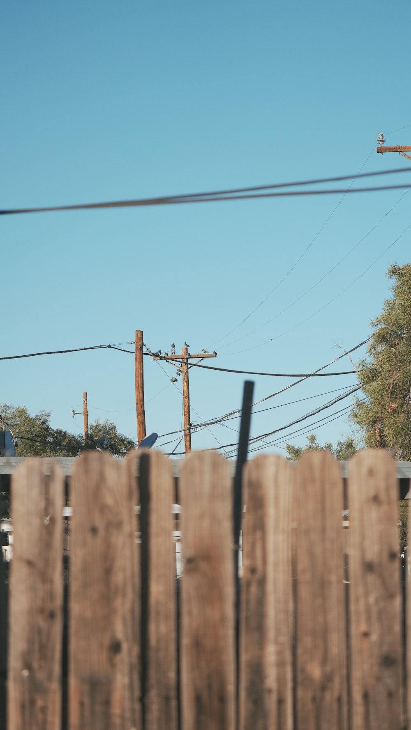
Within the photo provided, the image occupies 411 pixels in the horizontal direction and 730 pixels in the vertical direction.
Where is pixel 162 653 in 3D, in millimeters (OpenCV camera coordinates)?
(-142, 947, 1999)

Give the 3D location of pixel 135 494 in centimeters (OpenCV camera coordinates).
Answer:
(-24, 44, 207)

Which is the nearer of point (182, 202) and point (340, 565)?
point (340, 565)

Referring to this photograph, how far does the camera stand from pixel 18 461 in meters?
4.65

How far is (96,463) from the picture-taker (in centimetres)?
210

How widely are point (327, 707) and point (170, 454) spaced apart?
2202cm

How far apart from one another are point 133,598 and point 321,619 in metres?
0.64

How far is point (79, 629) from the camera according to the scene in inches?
79.1

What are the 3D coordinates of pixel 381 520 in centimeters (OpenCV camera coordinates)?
(61, 54, 211)

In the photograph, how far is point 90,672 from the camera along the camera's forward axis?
200cm

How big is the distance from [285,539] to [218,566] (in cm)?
25

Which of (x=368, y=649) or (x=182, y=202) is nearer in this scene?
(x=368, y=649)

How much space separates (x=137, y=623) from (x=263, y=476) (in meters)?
0.63

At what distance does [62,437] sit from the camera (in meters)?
59.6

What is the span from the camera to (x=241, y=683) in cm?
201

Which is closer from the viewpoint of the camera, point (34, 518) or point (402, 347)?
point (34, 518)

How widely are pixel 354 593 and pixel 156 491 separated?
759 millimetres

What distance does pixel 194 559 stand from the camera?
2.05m

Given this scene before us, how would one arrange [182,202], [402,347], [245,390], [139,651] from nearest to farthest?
[139,651], [245,390], [182,202], [402,347]

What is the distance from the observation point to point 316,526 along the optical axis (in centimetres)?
210

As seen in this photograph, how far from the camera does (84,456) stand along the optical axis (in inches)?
81.3

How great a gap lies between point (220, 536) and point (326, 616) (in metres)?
0.44

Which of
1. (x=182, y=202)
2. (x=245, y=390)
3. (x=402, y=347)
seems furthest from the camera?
(x=402, y=347)
